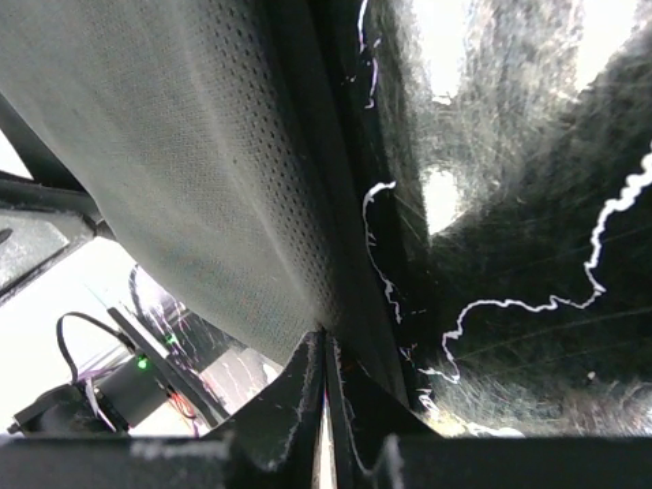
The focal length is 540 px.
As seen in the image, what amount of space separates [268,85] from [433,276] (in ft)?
0.147

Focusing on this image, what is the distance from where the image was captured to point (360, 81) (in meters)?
0.083

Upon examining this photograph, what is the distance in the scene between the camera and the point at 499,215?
0.078m

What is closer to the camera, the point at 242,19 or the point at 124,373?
the point at 242,19

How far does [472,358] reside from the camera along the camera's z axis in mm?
106

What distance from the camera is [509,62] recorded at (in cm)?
6.2

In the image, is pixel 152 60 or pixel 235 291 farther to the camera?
pixel 235 291

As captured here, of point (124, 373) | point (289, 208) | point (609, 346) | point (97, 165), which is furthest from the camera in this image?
point (124, 373)

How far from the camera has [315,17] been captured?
0.271ft

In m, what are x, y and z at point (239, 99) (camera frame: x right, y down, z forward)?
(-0.014, -0.024, 0.090)

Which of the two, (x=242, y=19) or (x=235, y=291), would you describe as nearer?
(x=242, y=19)

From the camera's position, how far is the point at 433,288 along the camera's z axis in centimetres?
10.2

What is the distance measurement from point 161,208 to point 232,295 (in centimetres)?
3.5

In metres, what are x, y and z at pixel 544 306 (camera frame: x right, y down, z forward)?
(0.034, 0.010, 0.081)

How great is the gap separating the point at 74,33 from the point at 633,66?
0.130m

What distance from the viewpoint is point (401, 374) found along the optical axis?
132 mm

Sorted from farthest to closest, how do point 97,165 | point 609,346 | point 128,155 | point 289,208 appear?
point 97,165, point 128,155, point 289,208, point 609,346

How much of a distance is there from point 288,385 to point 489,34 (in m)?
0.069

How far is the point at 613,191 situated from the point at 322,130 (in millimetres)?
48

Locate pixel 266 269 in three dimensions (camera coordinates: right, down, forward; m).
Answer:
(-0.015, 0.007, 0.139)

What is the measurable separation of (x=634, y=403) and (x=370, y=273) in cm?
5.4

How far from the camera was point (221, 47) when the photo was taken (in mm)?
85

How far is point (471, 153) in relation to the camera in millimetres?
75
